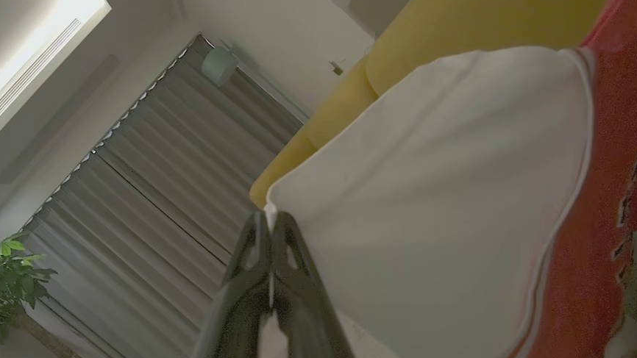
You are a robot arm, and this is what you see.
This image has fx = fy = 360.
How far into the scene is the surface at column 158, row 286, counting from the camera? Give it in meters. Round it. Format: JSON
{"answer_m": 3.2}
For this image, determine the depth of the surface at column 184, row 183. Give it in meters. Round it. Format: JSON
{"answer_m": 3.4}
What distance is the surface at column 65, row 203 from the camera at? Give it in meters. Round it. Format: JSON
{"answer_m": 3.1}
Please compute the straight-line distance between the surface at column 65, row 203 and the surface at column 158, row 286. Give it in meters. Round it. Format: JSON
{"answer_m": 1.2}
I want to know how far the surface at column 184, row 183 is from the surface at column 126, row 128. Give it in meters. Round it. Format: JSON
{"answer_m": 0.8}
What's the depth to the surface at column 126, row 128? Give it in meters. Round it. Format: JSON
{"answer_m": 3.3}
How far from the camera would you say the surface at column 201, row 209 is? Give it in meters. Round it. Format: JSON
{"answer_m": 3.4}
Can you estimate how far the surface at column 41, row 96 is from the surface at column 4, row 320? Give it in meters. Round it. Format: JSON
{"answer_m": 1.7}
